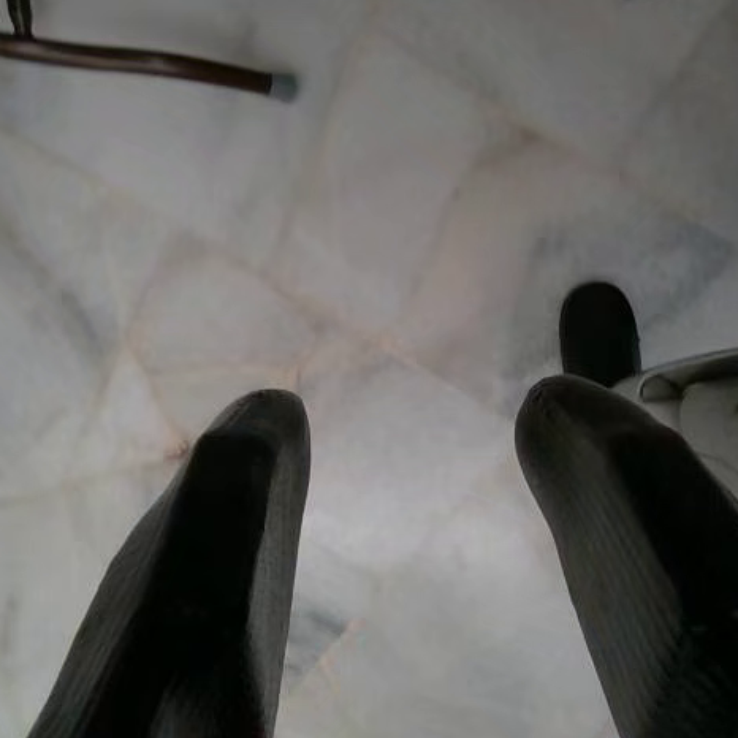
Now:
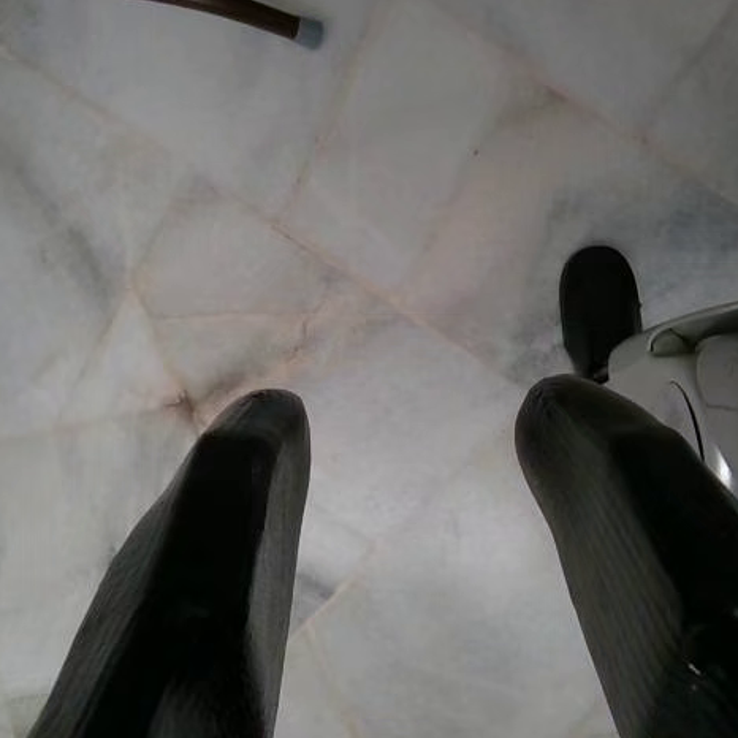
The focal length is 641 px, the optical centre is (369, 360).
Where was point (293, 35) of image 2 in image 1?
[267, 91]
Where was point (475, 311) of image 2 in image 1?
[466, 351]
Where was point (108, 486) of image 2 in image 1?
[118, 539]
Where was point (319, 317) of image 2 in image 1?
[312, 365]
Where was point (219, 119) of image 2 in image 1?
[200, 176]
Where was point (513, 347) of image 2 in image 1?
[505, 384]
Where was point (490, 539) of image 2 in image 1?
[494, 570]
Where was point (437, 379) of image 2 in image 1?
[433, 419]
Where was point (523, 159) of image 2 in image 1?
[503, 199]
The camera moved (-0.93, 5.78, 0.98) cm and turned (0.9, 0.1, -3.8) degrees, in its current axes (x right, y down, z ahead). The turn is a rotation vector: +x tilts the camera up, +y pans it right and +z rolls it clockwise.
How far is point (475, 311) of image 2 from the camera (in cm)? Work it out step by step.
Same point in image 1: (466, 351)
Lens distortion: small
With the camera's turn undone = (466, 351) rotated by (-0.9, -0.1, 3.8) degrees = (465, 367)
Parallax in y = 367 − 311 = 56 px
Pixels from centre = 367 − 360 = 7 px
Depth = (focal length × move down − pixels from centre × move ahead) ÷ parallax = (641 × 5.78 − 7 × 0.98) ÷ 56 = (3704.98 − 6.86) ÷ 56 = 3698.12 ÷ 56 = 66.0 cm
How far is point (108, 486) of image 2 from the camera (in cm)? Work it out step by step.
Same point in image 1: (118, 539)
Lens distortion: small
With the camera's turn undone = (118, 539) rotated by (-0.9, -0.1, 3.8) degrees = (104, 533)
Parallax in y = 533 − 486 = 47 px
Pixels from centre = 533 − 360 = 173 px
Depth = (focal length × move down − pixels from centre × move ahead) ÷ parallax = (641 × 5.78 − 173 × 0.98) ÷ 47 = (3704.98 − 169.54) ÷ 47 = 3535.44 ÷ 47 = 75.2 cm
